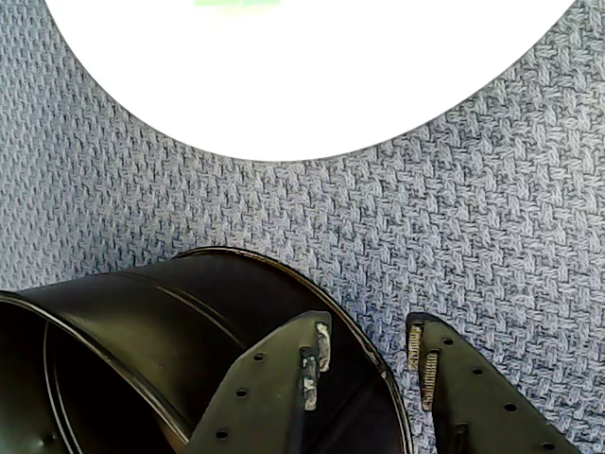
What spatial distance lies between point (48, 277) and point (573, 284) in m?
0.280

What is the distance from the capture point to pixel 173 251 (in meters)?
0.225

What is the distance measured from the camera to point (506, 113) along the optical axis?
157 millimetres

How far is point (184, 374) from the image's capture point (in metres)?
0.128

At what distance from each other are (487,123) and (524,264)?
0.049 metres

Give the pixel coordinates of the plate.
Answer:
[302, 85]

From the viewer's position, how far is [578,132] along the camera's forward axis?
0.146 m

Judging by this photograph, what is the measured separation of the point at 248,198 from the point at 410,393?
0.336ft

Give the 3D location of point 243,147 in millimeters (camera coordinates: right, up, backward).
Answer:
(-32, 26, -170)

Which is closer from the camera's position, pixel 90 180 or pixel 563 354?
pixel 563 354

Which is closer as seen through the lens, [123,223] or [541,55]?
[541,55]

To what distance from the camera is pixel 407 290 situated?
0.627 feet

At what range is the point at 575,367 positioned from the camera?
0.165m

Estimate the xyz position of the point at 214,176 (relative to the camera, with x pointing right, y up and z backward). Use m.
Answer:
(-0.052, 0.020, -0.209)

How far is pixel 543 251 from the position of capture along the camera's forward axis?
0.162 metres

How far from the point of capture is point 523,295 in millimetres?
169
